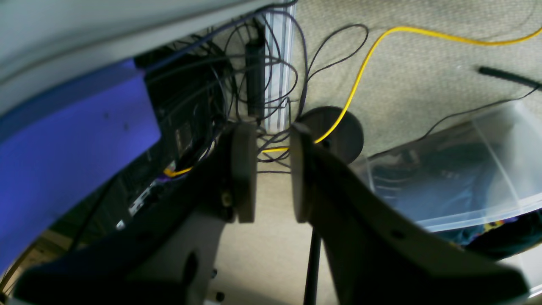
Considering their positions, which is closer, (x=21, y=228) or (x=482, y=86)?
(x=21, y=228)

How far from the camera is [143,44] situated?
0.475 feet

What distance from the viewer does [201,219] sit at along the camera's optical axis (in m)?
0.076

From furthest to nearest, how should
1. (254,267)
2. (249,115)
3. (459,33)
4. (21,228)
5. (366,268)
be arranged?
1. (254,267)
2. (249,115)
3. (459,33)
4. (21,228)
5. (366,268)

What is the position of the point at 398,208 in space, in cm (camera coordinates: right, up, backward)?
(29.8, -13.0, -54.2)

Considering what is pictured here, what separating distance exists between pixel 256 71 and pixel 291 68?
0.307 feet

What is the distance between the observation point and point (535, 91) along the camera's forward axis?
1.718ft

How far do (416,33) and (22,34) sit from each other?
64.1 cm

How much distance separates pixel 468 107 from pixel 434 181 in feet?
0.726

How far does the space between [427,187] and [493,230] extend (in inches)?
6.64

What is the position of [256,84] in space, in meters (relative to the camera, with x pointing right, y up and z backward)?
(-0.040, 0.185, -0.628)

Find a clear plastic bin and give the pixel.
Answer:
(457, 169)

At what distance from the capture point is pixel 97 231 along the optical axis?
39.2 cm

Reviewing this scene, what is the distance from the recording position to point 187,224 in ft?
0.218

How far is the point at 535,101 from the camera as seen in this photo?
0.534m

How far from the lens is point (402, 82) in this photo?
58.4 centimetres

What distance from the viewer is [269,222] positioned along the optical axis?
1.101 m

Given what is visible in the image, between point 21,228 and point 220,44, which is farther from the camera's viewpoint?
point 220,44

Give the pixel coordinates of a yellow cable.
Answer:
(363, 63)
